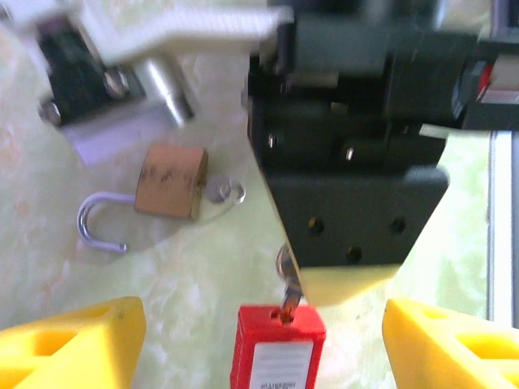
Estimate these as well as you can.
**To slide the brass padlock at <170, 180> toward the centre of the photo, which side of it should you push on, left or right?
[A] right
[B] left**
B

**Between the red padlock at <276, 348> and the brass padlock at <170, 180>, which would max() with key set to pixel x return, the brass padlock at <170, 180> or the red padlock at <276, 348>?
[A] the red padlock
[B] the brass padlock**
A

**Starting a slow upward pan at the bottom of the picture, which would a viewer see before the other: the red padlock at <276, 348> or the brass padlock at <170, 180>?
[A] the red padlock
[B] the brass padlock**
A

